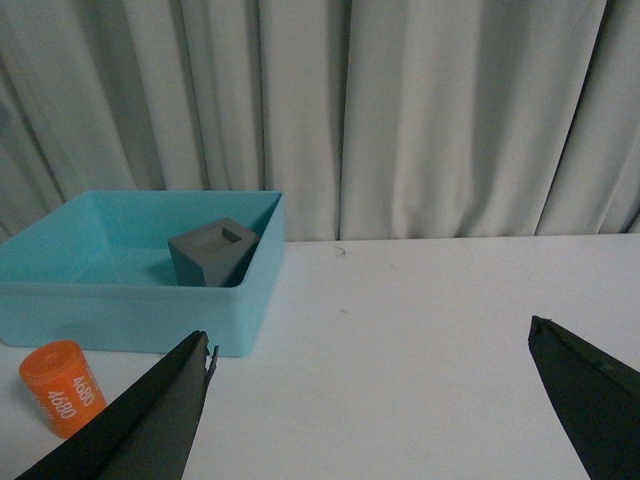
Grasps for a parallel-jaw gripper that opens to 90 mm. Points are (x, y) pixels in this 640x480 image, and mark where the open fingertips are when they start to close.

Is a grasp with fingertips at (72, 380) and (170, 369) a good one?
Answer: No

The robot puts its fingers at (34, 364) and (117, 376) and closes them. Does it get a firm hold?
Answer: Yes

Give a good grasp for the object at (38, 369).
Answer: [[18, 406], [102, 362]]

